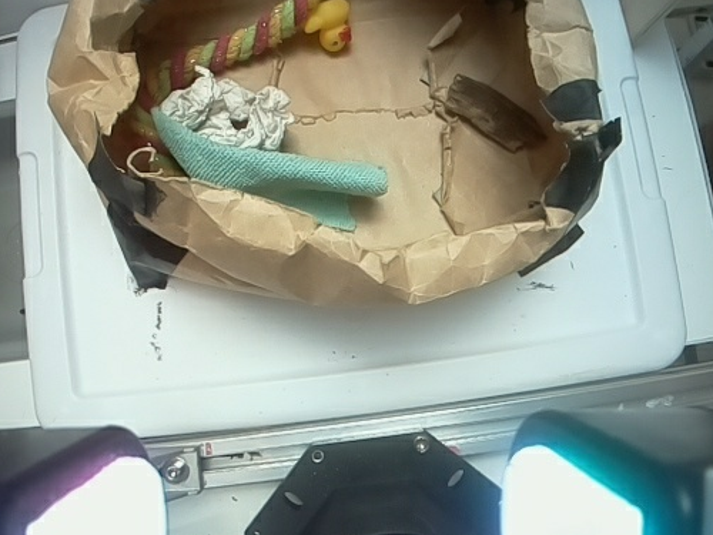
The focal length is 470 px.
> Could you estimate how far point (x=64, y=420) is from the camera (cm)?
27.7 cm
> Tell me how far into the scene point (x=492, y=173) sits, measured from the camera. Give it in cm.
30.0 cm
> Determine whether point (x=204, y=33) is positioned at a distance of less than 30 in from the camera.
yep
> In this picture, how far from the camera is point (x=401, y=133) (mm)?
302 mm
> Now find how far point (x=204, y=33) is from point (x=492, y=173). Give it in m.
0.202 m
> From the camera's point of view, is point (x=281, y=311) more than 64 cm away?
nope
